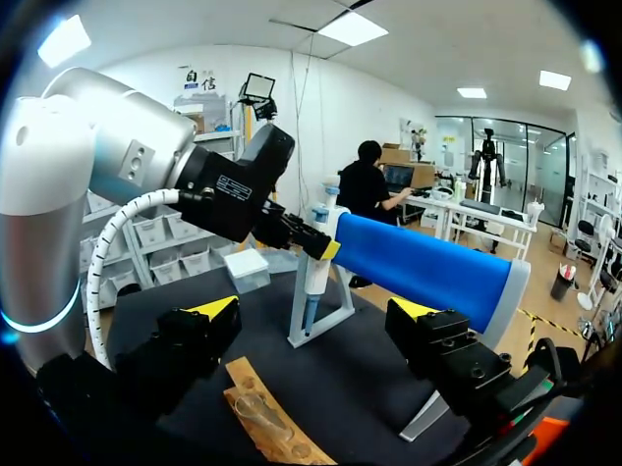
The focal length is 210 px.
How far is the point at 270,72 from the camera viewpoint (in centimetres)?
196.1

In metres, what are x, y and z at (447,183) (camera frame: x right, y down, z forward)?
(2.586, -0.915, 3.233)

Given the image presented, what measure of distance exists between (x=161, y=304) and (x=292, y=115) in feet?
8.235

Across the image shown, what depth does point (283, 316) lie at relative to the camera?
17.83 inches

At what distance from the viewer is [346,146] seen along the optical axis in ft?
9.658

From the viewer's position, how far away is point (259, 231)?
18.9 centimetres

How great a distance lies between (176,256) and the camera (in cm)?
174.8

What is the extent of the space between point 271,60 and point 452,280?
2888mm

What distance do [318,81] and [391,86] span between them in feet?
6.110

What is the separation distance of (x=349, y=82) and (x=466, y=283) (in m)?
3.511

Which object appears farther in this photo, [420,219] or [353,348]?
[420,219]

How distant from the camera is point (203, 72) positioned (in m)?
1.535

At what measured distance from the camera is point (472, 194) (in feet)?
10.358

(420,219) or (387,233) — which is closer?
(387,233)

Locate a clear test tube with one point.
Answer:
(257, 410)

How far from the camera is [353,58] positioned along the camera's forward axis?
2218 millimetres

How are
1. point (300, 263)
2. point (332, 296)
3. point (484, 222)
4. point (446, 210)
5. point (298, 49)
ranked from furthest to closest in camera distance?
1. point (484, 222)
2. point (298, 49)
3. point (446, 210)
4. point (332, 296)
5. point (300, 263)

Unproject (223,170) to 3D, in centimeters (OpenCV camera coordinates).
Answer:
(-7.1, -5.0, 15.1)
